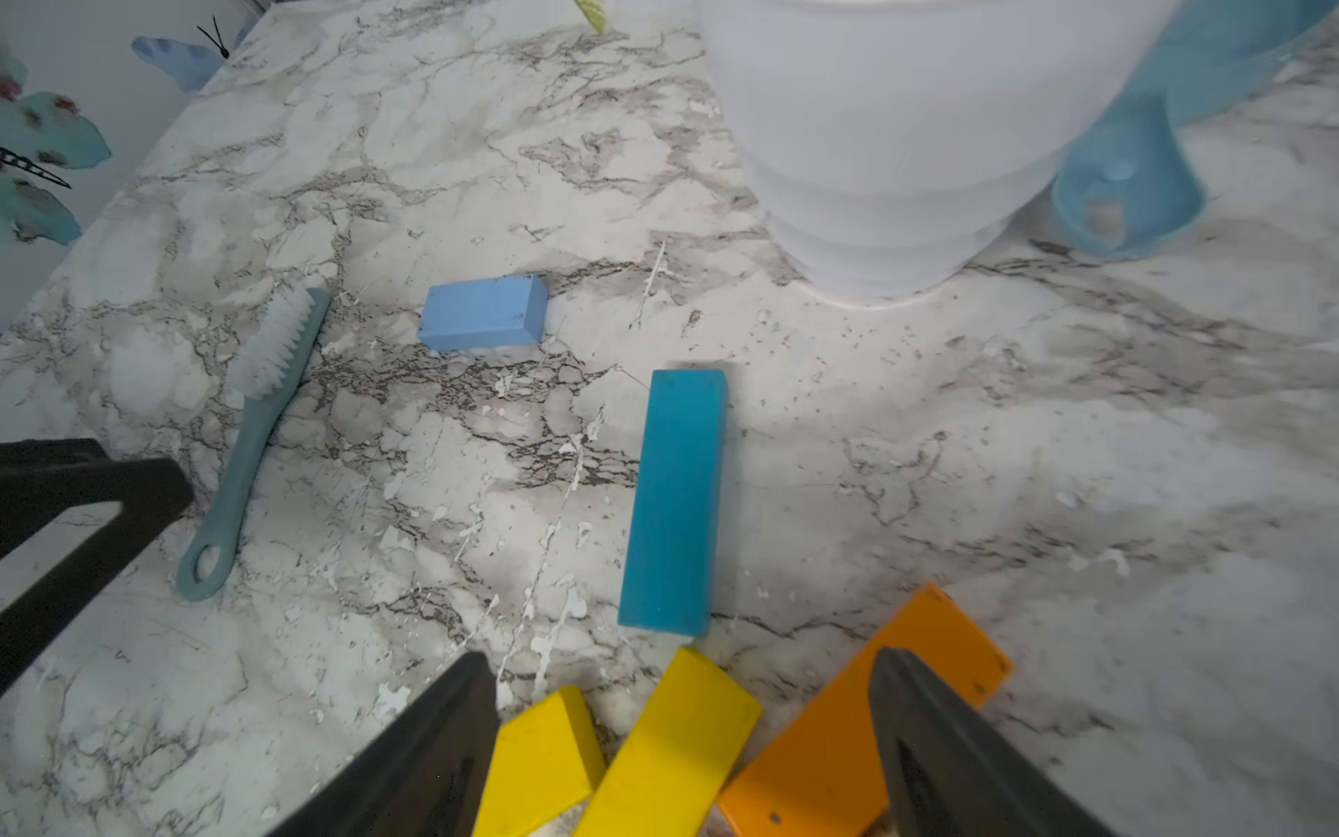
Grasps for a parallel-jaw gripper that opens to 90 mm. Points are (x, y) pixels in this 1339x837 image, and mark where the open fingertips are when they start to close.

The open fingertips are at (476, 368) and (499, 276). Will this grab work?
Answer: Yes

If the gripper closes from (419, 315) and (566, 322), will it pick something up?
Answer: Yes

